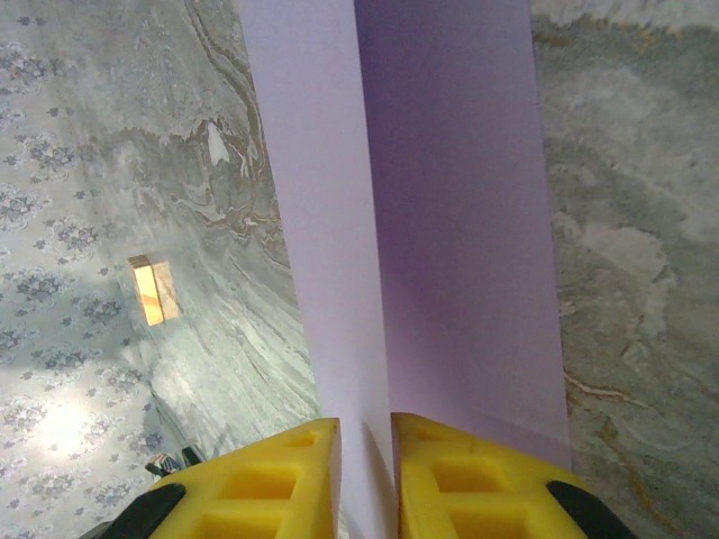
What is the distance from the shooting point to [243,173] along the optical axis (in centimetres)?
17.2

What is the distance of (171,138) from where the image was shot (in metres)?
0.236

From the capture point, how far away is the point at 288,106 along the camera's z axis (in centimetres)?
12.6

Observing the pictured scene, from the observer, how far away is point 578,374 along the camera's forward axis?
7.9cm

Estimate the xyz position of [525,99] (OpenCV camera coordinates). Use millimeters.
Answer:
(27, -28, 72)

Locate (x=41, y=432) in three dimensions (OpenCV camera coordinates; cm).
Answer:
(-46.1, 23.5, 62.5)

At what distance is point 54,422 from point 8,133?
40.9cm

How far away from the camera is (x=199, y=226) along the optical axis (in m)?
0.240

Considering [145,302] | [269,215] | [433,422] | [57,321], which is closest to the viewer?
[433,422]

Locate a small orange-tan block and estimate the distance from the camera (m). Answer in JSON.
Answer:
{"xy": [152, 290], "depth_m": 0.397}

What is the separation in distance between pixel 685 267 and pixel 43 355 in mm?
757

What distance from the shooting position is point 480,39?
0.243ft

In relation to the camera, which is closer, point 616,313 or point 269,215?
point 616,313

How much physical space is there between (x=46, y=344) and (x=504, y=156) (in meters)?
0.730

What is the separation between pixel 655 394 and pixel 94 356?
2.451 ft

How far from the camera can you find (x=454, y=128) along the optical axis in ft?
0.269

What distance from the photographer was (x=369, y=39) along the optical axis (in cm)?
8.9

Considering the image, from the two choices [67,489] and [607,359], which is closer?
[607,359]
